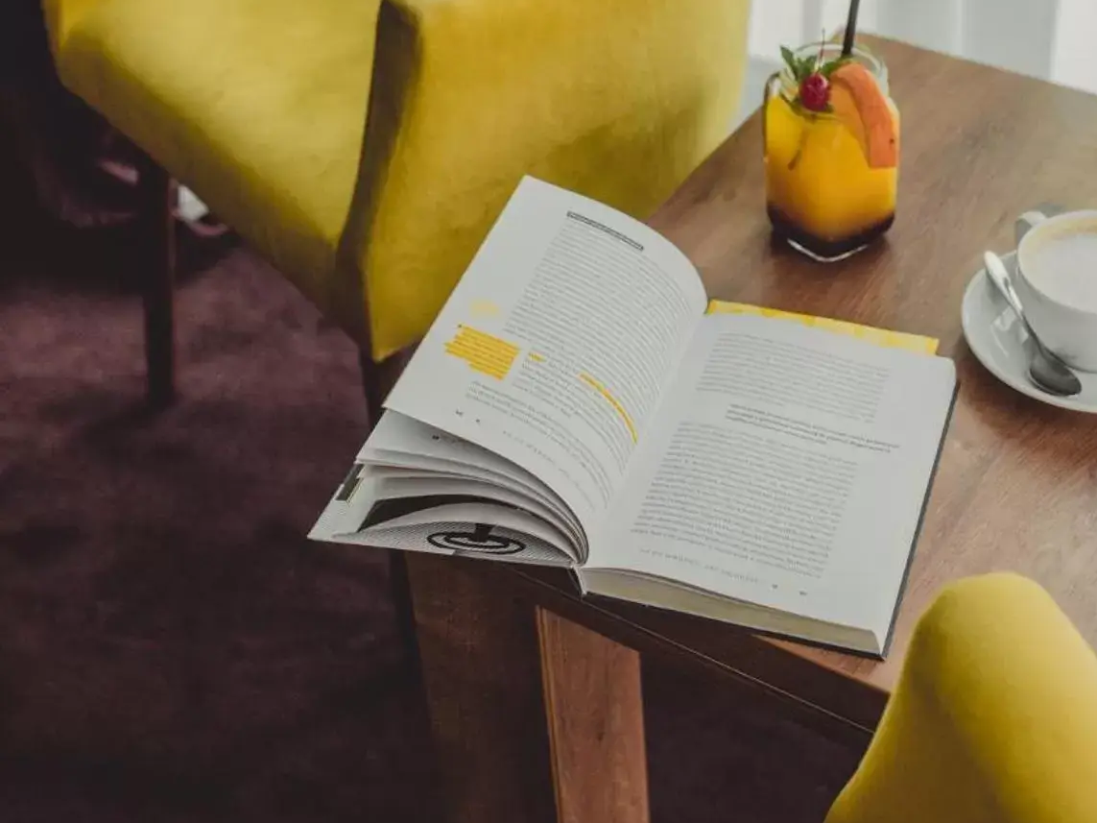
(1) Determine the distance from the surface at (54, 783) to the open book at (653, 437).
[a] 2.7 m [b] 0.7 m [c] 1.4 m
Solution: b
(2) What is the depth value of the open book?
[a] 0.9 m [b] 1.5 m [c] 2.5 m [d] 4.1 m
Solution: b
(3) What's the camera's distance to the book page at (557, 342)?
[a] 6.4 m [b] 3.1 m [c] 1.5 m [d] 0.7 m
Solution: c
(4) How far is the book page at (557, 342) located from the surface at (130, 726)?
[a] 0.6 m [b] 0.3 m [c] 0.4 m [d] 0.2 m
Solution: a
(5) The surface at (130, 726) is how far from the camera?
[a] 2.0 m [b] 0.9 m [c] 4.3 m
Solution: a
